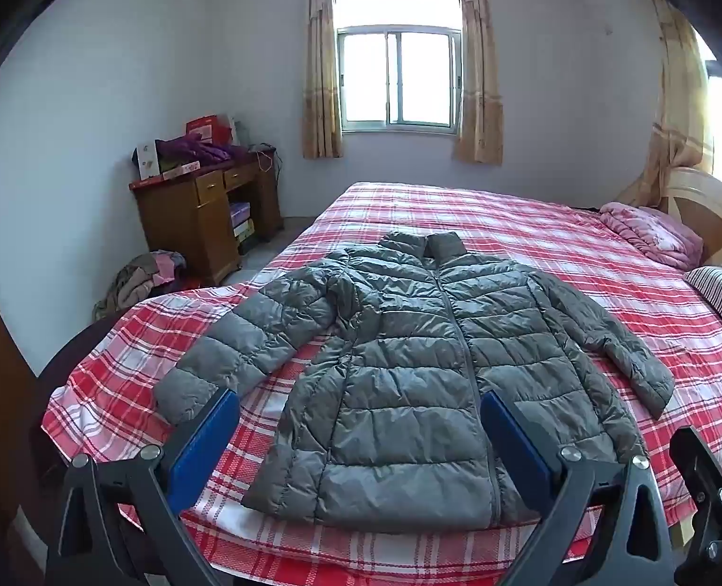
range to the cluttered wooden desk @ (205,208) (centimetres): 153
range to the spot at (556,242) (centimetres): 85
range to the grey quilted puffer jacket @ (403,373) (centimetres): 37
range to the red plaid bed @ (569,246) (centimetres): 83
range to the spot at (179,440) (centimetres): 7
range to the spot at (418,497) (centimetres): 23
